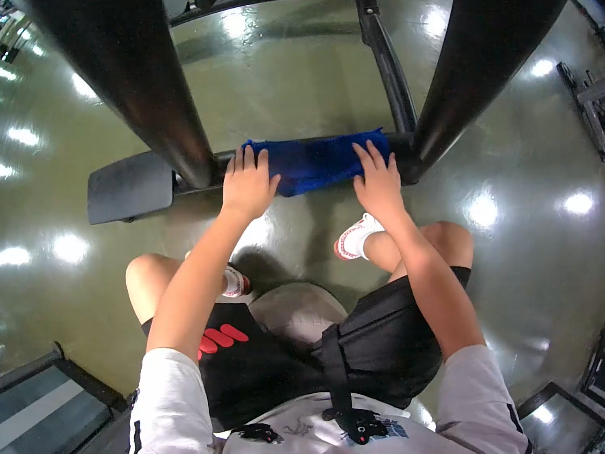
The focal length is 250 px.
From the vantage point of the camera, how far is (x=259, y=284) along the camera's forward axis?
78.9cm

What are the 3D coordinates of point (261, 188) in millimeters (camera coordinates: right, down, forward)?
(-64, -61, 390)

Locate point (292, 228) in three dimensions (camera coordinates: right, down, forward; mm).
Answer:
(-31, 5, 789)

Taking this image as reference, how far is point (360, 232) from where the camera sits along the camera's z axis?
66.7 cm

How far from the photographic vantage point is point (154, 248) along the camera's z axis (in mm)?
789

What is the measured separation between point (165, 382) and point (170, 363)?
2.4 cm

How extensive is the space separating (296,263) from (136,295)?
0.518 meters

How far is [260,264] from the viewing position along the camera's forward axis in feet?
2.585

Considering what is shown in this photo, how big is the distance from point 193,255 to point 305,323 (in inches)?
9.94

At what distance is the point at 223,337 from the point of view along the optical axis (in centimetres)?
34.8

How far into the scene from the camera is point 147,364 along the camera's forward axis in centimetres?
19.6

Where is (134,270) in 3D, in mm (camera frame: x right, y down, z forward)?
(-285, 71, 352)

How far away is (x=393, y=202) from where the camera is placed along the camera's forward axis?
383 mm

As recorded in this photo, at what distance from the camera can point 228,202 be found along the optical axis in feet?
1.181

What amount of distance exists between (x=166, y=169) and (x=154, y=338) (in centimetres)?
33.5

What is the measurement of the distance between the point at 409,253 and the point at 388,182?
0.127 meters

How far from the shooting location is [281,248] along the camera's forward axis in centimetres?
78.8
